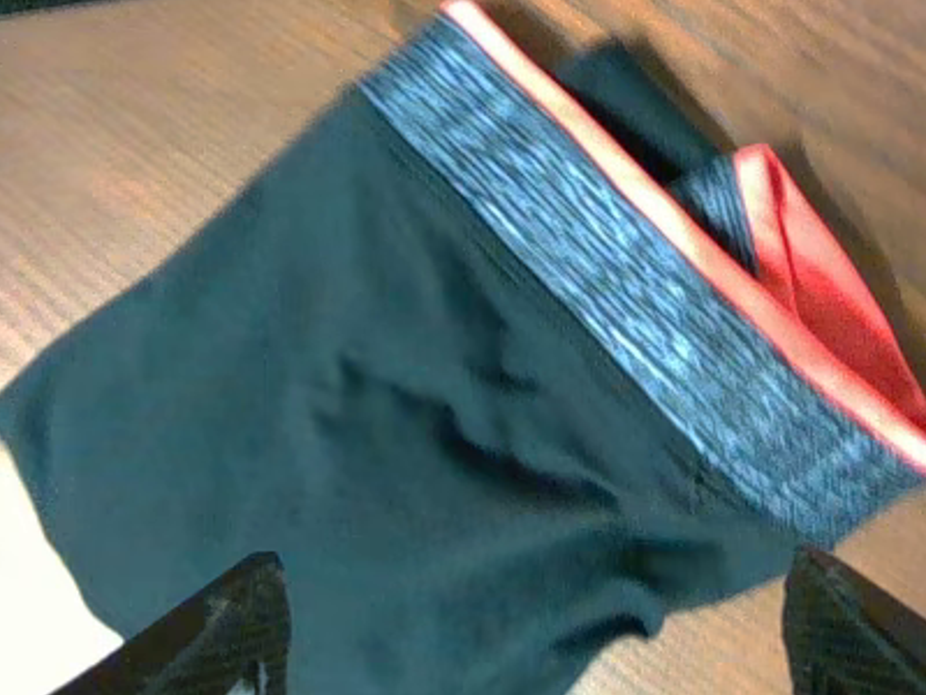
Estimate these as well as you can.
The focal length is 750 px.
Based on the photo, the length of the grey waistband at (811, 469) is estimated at 7.7 inches.
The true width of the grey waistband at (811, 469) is 1.3 inches.
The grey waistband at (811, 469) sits 8.1 inches from the camera.
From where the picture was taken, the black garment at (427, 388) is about 9.7 inches away.
